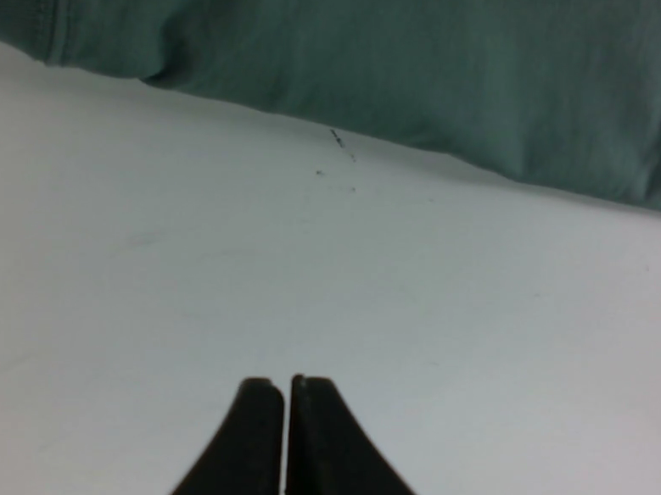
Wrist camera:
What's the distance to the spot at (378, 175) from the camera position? 27.8 cm
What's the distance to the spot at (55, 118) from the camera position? 22.3 cm
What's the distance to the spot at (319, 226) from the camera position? 27.0 cm
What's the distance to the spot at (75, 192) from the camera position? 23.0 cm
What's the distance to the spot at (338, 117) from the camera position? 23.0 cm
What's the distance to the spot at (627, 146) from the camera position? 27.5 cm
